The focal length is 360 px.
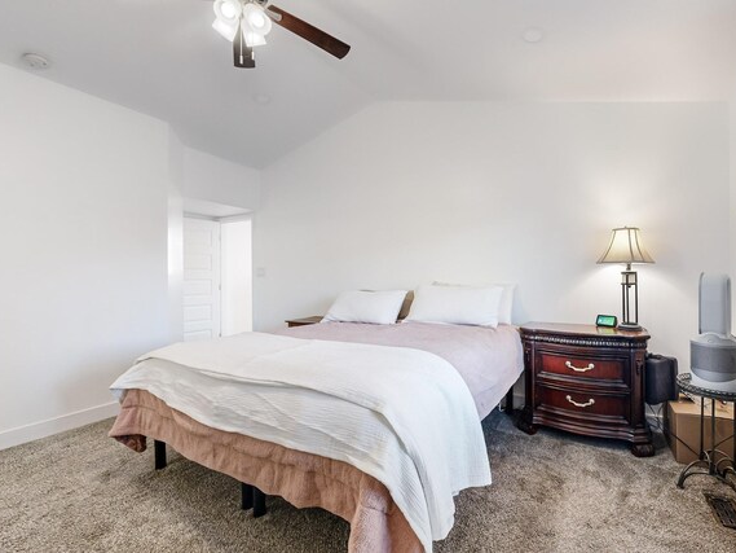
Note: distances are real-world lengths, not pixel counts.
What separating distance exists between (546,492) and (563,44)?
2.50 m

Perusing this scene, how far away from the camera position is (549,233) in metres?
2.94

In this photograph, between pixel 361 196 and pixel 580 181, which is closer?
pixel 580 181

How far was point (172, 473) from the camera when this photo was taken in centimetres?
203

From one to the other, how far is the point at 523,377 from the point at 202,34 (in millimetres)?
3460

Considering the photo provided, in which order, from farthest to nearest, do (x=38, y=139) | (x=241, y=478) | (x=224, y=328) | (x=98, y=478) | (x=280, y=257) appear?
1. (x=224, y=328)
2. (x=280, y=257)
3. (x=38, y=139)
4. (x=98, y=478)
5. (x=241, y=478)

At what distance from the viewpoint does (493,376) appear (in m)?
1.99

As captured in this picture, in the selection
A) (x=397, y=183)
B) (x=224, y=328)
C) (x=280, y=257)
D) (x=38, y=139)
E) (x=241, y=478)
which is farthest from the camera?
(x=224, y=328)

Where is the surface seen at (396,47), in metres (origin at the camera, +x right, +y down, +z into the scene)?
(0.20, -1.60, 2.53)

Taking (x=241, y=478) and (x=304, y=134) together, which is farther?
(x=304, y=134)

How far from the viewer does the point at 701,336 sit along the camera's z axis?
5.69ft

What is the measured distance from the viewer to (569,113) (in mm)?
2877

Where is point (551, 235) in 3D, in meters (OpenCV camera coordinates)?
(1.51, -0.34, 2.93)

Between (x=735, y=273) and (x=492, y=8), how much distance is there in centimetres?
227

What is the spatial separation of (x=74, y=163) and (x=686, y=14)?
3.91 meters

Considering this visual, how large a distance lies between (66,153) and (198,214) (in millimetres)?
2158

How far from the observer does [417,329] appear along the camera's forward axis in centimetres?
252

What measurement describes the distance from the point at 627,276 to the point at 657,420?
1.04m

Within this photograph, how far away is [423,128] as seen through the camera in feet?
11.4

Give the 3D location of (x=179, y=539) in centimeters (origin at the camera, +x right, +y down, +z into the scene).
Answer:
(-78, 108, 152)

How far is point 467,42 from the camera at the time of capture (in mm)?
2288

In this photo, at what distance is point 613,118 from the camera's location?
2.74 m

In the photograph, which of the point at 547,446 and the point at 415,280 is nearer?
the point at 547,446
